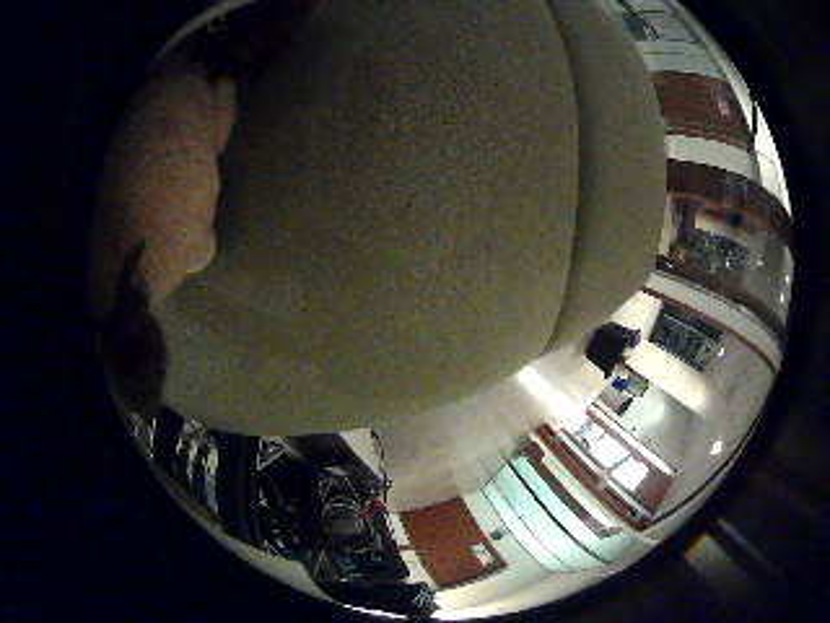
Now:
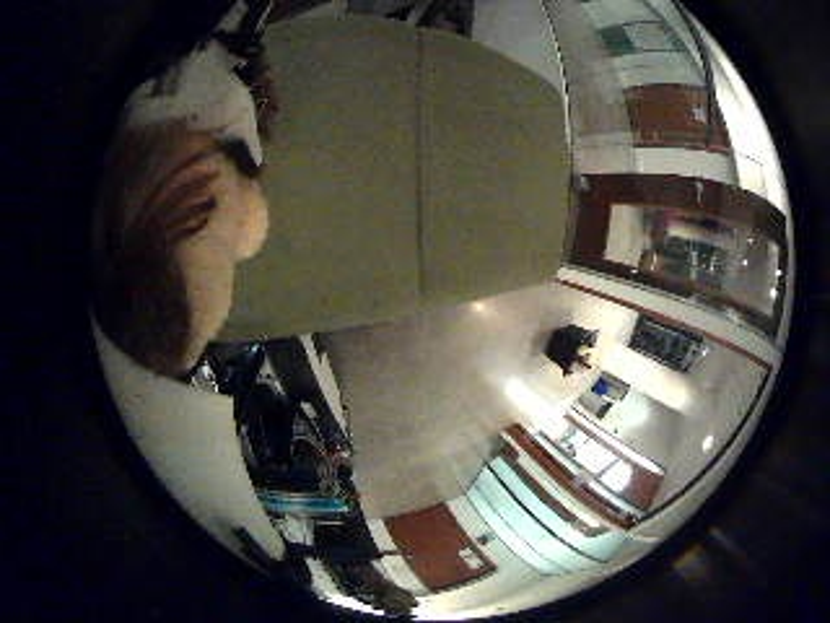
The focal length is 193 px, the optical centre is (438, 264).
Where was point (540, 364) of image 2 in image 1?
[580, 364]
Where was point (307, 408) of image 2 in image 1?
[334, 470]
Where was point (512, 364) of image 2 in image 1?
[549, 364]
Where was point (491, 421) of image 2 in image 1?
[519, 421]
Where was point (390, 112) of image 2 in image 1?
out of view
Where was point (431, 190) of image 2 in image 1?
[596, 135]
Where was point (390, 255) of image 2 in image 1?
[531, 276]
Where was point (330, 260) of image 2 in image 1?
[372, 309]
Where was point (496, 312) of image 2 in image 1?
hidden
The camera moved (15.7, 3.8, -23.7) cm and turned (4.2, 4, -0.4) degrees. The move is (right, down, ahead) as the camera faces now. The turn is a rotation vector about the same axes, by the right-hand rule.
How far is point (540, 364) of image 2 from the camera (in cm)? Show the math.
Match in image 1: (580, 364)
Lens distortion: too large to triangulate
Estimated depth ≈ 162.8 cm
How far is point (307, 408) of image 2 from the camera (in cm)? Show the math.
Match in image 1: (334, 470)
Lens distortion: too large to triangulate
Estimated depth ≈ 45.0 cm
